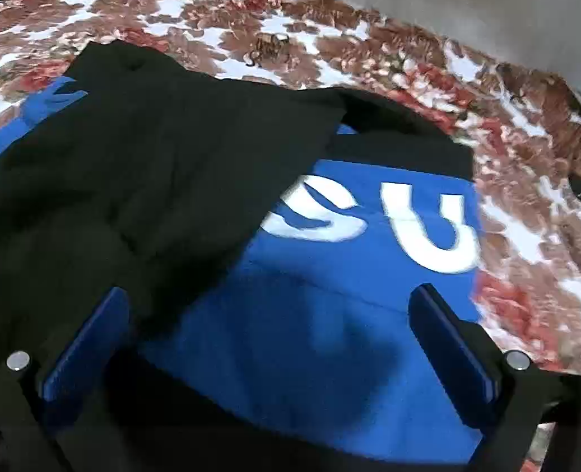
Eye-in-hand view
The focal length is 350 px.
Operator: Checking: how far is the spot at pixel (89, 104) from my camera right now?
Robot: The distance from the camera to the spot at pixel (89, 104) is 25.5 centimeters.
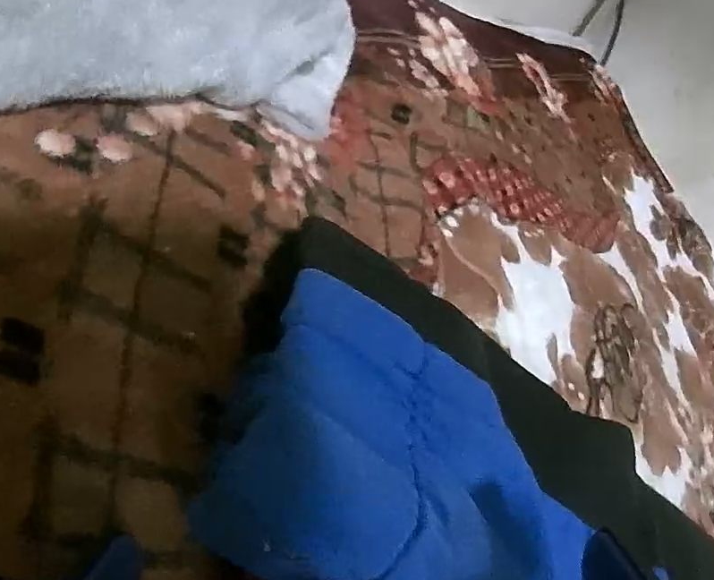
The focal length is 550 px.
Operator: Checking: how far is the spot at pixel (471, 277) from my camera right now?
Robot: The distance from the camera to the spot at pixel (471, 277) is 25.8 centimeters.
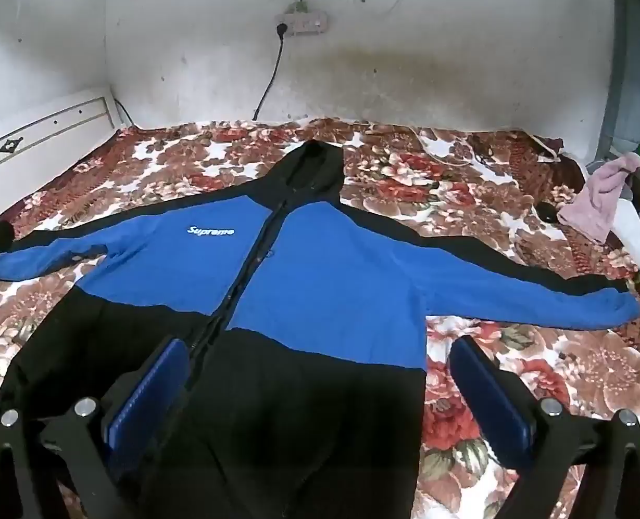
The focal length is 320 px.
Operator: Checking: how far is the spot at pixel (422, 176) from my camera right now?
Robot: The distance from the camera to the spot at pixel (422, 176) is 86.6 centimeters.
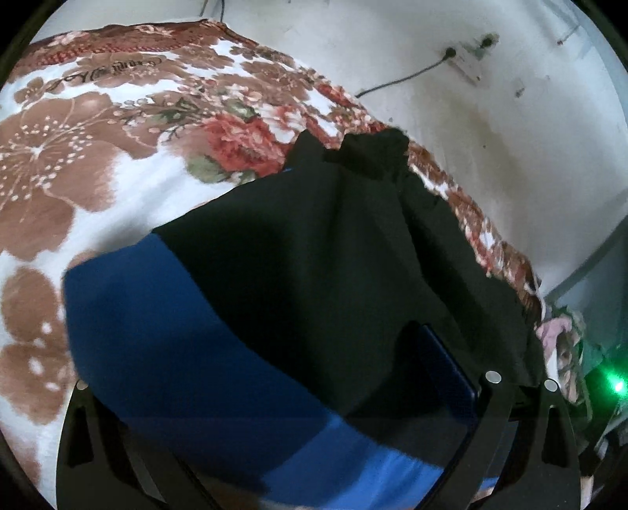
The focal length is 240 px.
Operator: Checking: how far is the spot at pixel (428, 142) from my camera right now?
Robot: The distance from the camera to the spot at pixel (428, 142) is 71.3 centimeters.
